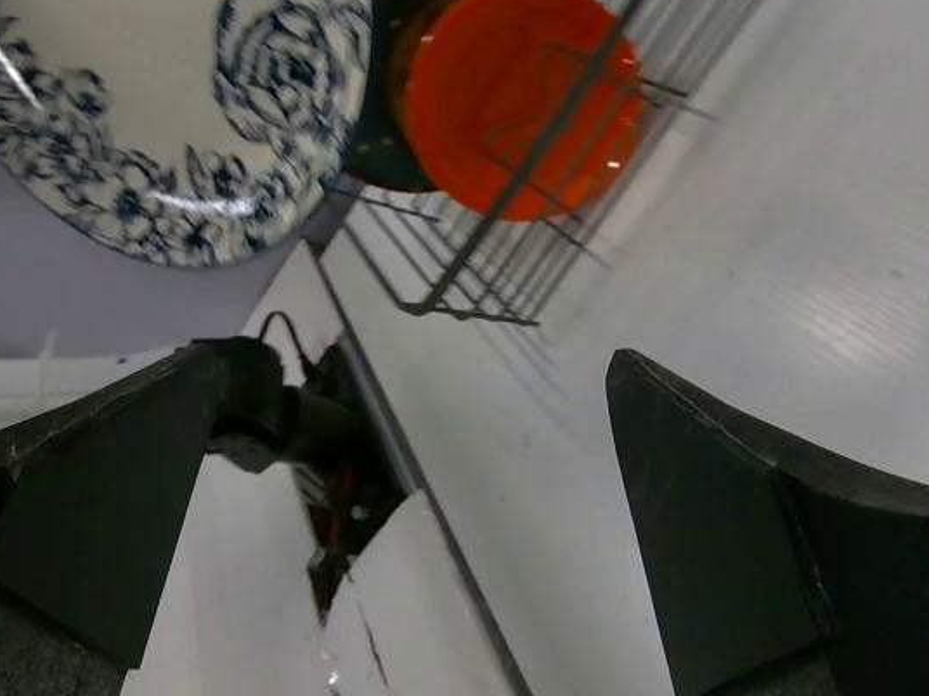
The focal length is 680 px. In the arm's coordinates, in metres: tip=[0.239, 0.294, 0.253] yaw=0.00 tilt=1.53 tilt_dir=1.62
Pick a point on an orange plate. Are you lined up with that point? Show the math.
Orange plate: pixel (496, 64)
Going straight down, the gripper lands at: (858, 552)
Error right in the picture ≈ -0.070 m
Error up in the picture ≈ 0.284 m
Picture right, in the arm's axes = (cos(yaw), sin(yaw)) = (cos(0.00), sin(0.00)) = (1.000, 0.000)
Picture up, in the arm's axes = (-sin(yaw), cos(yaw)) = (0.000, 1.000)
Move = error right × picture right + error up × picture up = -0.070 × (1.000, 0.000) + 0.284 × (0.000, 1.000) = (-0.070, 0.284) m
Target = tip + move = (0.239, 0.294) + (-0.070, 0.284) = (0.169, 0.578) m
Distance to move = √((-0.070)² + 0.284²) = 0.292 m
Lined up (within 0.02 m)? 0.292 ≥ 0.02, so no
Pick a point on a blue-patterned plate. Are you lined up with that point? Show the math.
Blue-patterned plate: pixel (153, 56)
Going straight down, the gripper lands at: (858, 552)
Error right in the picture ≈ -0.081 m
Error up in the picture ≈ 0.140 m
Picture right, in the arm's axes = (cos(yaw), sin(yaw)) = (cos(0.00), sin(0.00)) = (1.000, 0.000)
Picture up, in the arm's axes = (-sin(yaw), cos(yaw)) = (0.000, 1.000)
Move = error right × picture right + error up × picture up = -0.081 × (1.000, 0.000) + 0.140 × (0.000, 1.000) = (-0.081, 0.140) m
Target = tip + move = (0.239, 0.294) + (-0.081, 0.140) = (0.158, 0.434) m
Distance to move = √((-0.081)² + 0.140²) = 0.162 m
Lined up (within 0.02 m)? 0.162 ≥ 0.02, so no
